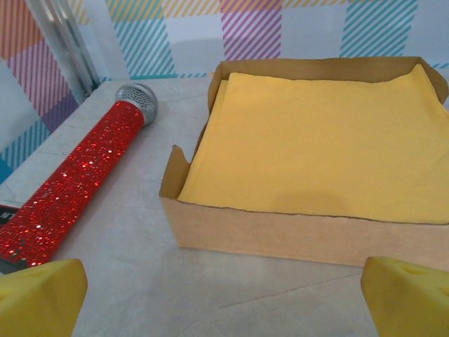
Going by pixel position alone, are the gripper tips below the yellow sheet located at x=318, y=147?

Yep.

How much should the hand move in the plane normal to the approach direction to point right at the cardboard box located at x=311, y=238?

Right 5.3 cm, down 3.6 cm.

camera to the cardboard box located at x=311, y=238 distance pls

About 16.3 cm.

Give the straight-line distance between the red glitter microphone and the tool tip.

About 16.5 cm.

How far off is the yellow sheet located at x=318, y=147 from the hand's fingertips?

About 16.9 cm.

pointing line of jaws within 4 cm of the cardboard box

Nope.

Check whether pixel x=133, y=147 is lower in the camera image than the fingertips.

Nope.

